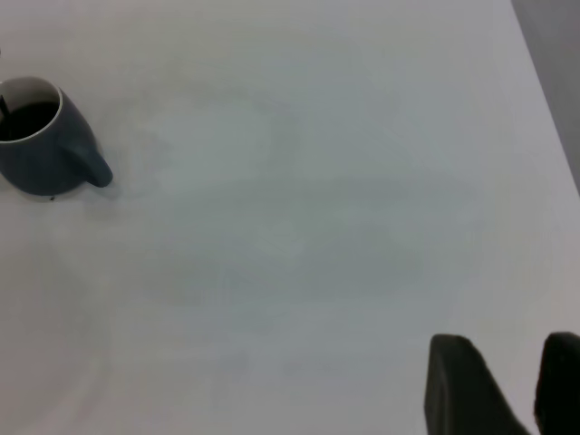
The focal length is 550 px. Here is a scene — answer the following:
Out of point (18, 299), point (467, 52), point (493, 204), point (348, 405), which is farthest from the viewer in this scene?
point (467, 52)

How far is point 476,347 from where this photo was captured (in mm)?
475

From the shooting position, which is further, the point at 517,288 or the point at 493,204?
the point at 493,204

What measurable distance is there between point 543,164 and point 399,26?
0.775ft

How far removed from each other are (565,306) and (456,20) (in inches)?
14.37

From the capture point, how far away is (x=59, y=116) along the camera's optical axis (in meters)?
0.491

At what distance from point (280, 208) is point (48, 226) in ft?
0.733

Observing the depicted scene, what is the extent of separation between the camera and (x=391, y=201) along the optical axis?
0.545 metres

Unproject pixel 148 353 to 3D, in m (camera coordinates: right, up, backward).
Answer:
(-0.117, -0.112, -0.472)

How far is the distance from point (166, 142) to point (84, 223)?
11.8 cm

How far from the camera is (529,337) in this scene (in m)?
0.480

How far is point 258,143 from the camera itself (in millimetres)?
580

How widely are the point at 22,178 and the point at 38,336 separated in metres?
0.150

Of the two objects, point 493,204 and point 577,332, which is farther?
point 493,204

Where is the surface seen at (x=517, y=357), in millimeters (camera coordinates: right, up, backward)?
(197, -115, -471)

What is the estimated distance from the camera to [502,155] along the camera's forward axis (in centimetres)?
57.2

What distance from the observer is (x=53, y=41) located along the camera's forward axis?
65.2 centimetres

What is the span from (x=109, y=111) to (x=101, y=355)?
269 millimetres

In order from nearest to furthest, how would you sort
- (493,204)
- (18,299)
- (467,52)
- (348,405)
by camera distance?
(348,405) < (18,299) < (493,204) < (467,52)

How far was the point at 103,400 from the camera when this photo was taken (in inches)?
17.87

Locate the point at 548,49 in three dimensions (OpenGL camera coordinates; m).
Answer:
(0.403, 0.265, -0.850)

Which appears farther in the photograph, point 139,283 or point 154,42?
point 154,42

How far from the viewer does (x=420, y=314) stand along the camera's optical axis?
48.9cm
